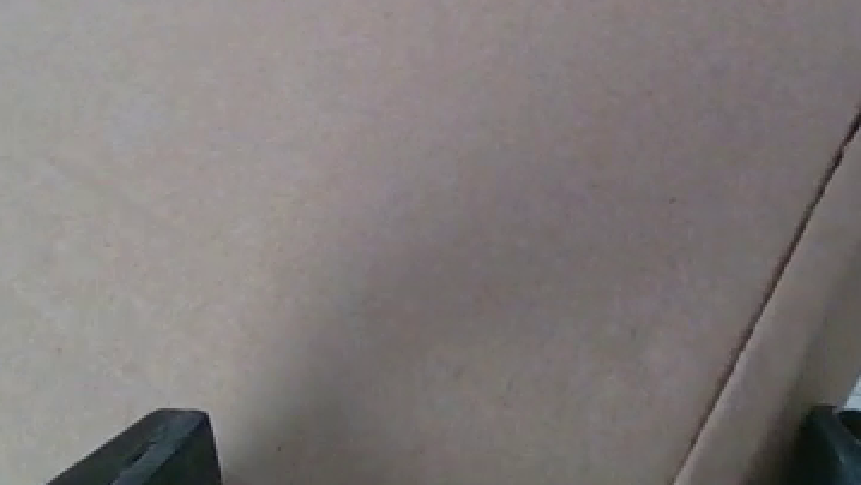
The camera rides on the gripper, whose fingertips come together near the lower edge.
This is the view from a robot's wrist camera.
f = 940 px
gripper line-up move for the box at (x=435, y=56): left: 1 centimeter; up: 3 centimeters
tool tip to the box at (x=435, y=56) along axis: 4 centimeters
